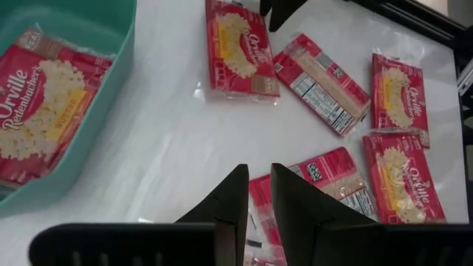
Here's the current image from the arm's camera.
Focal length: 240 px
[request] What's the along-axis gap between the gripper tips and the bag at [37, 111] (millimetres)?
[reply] Roughly 149 mm
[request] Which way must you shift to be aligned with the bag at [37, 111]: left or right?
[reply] Left
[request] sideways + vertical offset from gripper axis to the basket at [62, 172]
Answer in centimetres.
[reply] Left 16.3 cm, down 4.5 cm
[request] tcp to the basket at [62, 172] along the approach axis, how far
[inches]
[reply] Roughly 3.3 in
